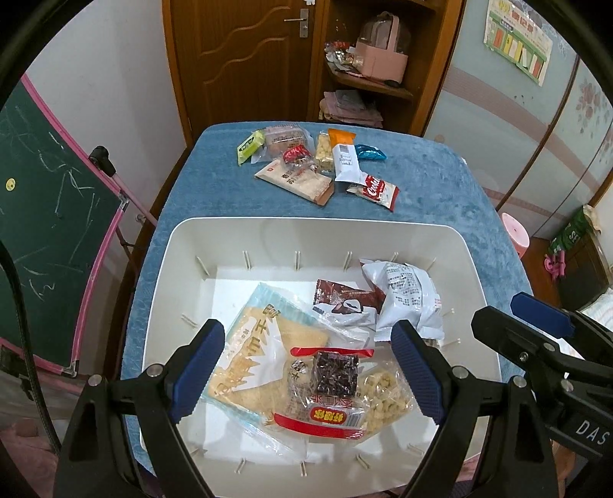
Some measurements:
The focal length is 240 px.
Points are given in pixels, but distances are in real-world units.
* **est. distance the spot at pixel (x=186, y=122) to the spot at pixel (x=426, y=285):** 167.3 cm
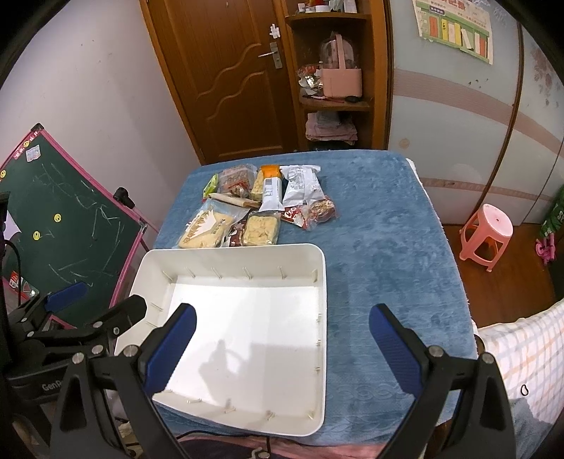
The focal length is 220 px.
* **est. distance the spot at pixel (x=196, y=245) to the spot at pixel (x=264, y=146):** 135.0 cm
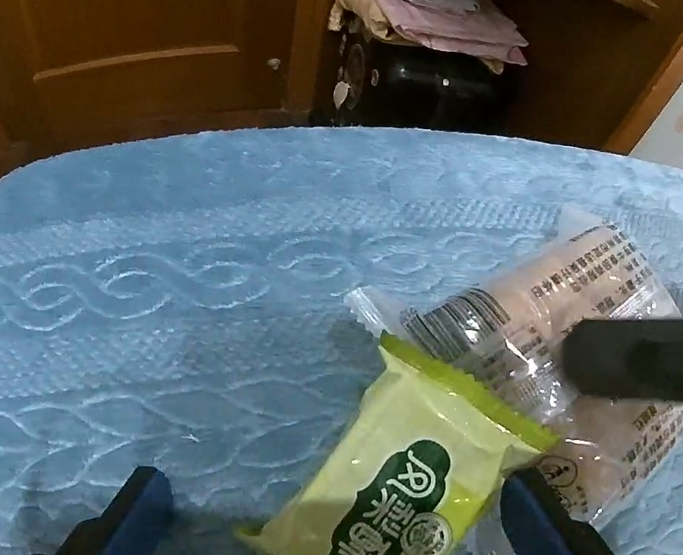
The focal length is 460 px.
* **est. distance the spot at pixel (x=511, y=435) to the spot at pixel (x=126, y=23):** 115.8 cm
